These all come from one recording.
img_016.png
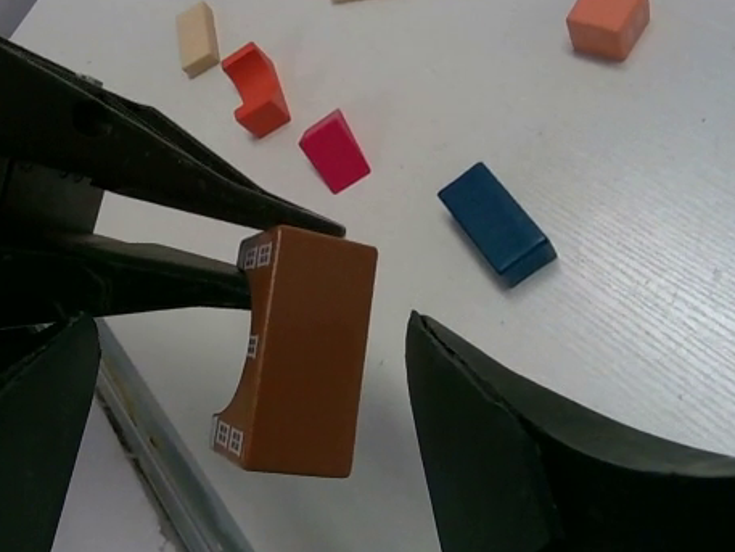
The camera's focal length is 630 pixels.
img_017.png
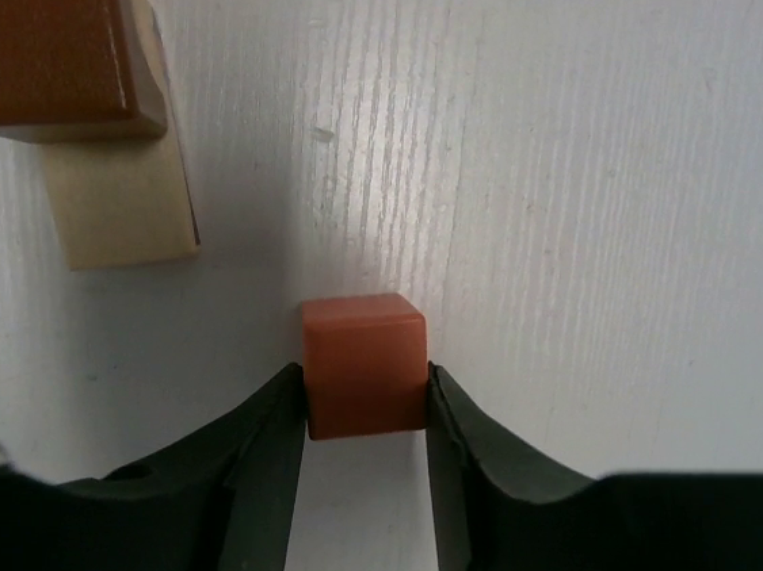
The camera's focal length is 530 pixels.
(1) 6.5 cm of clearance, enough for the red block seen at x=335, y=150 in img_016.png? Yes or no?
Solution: yes
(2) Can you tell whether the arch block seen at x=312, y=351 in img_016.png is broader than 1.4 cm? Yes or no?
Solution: yes
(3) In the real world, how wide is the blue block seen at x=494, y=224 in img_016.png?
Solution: The real width of the blue block seen at x=494, y=224 in img_016.png is roughly 3.0 cm.
